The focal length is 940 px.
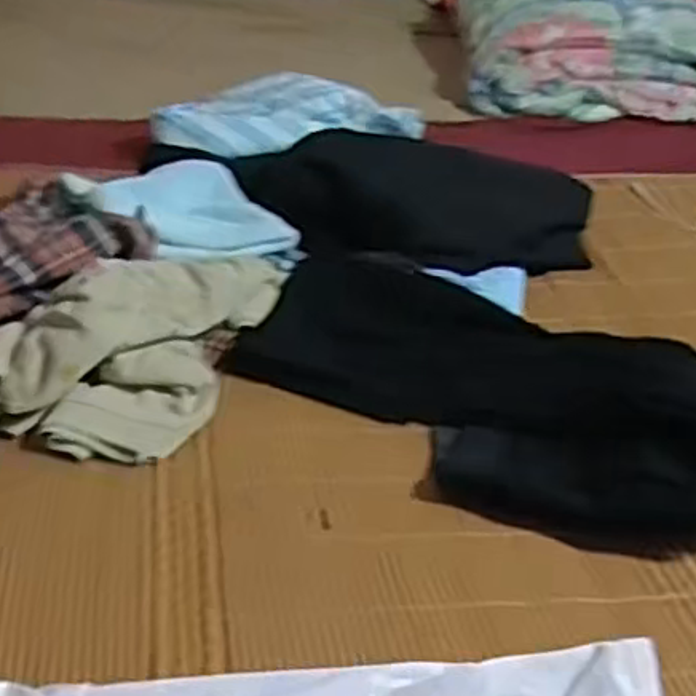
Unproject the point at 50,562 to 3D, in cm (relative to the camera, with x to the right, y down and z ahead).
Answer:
(-20.1, 14.5, 62.5)

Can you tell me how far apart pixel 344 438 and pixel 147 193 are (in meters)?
0.389

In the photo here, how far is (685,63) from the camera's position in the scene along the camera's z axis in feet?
5.045

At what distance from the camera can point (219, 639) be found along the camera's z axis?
585 mm

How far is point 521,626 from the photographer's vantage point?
0.627 m

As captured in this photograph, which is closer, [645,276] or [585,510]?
[585,510]

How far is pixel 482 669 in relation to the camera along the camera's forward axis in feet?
1.863

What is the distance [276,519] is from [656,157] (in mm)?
938

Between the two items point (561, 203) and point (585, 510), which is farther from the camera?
point (561, 203)

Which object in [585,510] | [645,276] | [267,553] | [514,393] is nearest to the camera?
[267,553]

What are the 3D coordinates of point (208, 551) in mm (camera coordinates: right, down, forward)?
(-98, 142, 651)

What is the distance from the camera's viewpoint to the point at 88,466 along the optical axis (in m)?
0.710

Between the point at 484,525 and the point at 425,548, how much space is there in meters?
0.057

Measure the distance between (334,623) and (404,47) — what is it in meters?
1.515

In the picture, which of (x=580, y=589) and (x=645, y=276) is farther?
(x=645, y=276)

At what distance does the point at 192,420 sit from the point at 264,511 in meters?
0.121

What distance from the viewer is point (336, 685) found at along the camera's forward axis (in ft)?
1.775

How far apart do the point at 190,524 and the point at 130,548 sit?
1.88 inches

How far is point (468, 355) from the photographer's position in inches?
35.51

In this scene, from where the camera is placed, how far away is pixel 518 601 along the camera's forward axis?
64.8 cm

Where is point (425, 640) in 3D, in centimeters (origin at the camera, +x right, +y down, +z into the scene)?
(5.0, 19.1, 60.6)

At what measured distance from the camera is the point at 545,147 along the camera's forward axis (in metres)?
1.361

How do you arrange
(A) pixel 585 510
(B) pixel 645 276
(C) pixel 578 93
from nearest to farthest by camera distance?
(A) pixel 585 510, (B) pixel 645 276, (C) pixel 578 93
